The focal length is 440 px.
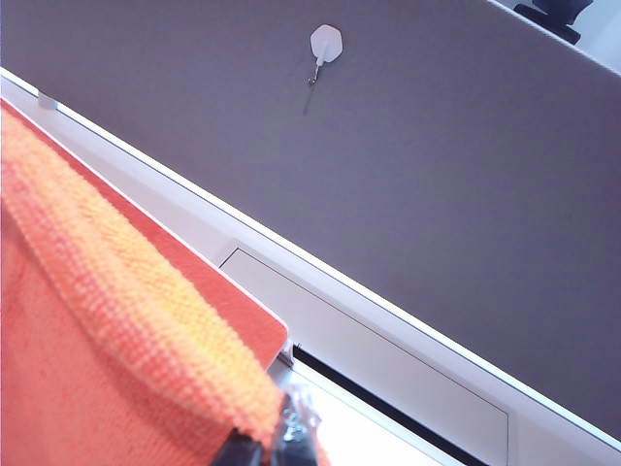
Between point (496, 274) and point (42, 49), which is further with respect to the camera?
point (42, 49)

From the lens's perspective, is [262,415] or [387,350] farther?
[387,350]

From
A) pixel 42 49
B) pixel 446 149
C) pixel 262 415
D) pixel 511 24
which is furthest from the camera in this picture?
pixel 42 49

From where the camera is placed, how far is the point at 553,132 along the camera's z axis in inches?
14.85

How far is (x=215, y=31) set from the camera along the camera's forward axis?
0.437 meters

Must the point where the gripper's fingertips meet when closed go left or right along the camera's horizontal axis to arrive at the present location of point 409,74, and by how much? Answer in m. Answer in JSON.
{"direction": "right", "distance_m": 0.092}

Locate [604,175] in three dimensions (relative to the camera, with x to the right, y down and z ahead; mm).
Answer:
(248, -48, 380)

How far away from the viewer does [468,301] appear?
1.636ft

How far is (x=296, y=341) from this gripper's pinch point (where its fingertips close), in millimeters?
383

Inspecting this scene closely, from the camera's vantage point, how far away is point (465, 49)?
1.209 ft

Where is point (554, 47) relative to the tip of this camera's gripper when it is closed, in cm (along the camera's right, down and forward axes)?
(19.5, -18.1, 24.9)

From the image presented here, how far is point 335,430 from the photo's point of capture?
416 millimetres

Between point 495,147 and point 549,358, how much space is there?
0.859 ft

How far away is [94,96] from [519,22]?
46.8 centimetres

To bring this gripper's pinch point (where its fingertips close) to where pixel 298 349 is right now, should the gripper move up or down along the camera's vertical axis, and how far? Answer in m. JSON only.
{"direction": "down", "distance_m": 0.086}

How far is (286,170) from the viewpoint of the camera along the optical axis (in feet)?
1.618

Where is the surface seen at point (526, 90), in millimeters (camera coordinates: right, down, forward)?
(174, -117, 368)

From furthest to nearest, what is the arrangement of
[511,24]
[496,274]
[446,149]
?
[496,274] > [446,149] > [511,24]

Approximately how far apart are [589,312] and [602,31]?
2.403 meters

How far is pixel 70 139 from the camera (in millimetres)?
556

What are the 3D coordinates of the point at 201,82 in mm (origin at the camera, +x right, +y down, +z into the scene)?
(-123, -160, 473)

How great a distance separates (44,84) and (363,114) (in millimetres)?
416

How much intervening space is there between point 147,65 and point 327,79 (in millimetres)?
210

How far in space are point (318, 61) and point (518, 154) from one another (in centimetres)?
20.1

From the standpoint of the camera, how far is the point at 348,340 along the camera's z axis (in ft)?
1.639

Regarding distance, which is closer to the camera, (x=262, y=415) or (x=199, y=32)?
(x=262, y=415)

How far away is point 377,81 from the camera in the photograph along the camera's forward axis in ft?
1.335
